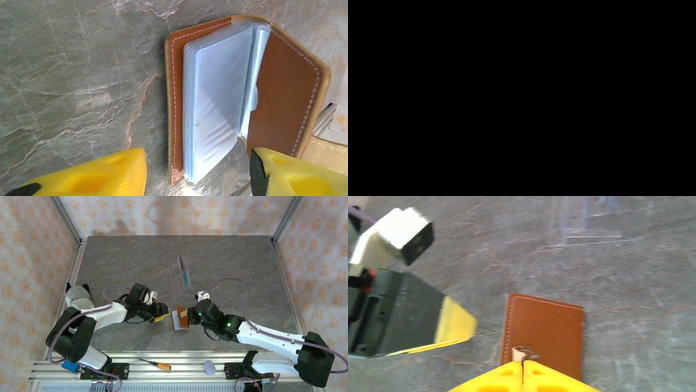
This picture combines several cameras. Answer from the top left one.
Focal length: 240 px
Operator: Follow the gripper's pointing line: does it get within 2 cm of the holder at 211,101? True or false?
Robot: true
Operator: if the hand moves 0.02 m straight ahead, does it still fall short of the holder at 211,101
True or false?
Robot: true
